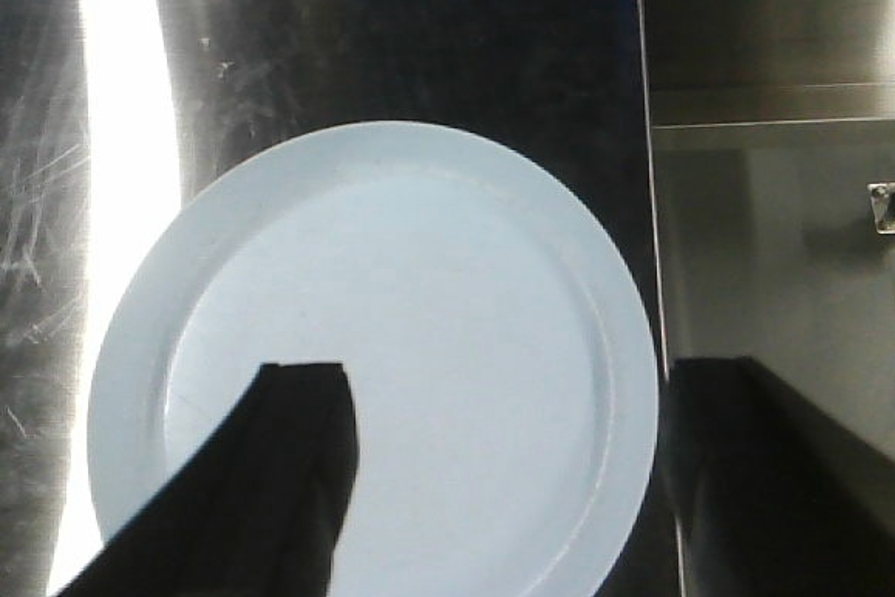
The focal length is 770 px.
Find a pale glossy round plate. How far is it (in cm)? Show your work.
Location: (410, 254)
Opposite edges: (99, 362), (654, 362)
Apparent size = 654 - 99 = 555 px
Real size ~ 18.5 cm
Depth = focal length * real size / apparent size = 770 * 18.5 / 555 = 25.7 cm
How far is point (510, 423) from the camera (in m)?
0.254
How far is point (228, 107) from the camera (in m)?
0.312
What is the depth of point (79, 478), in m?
0.262
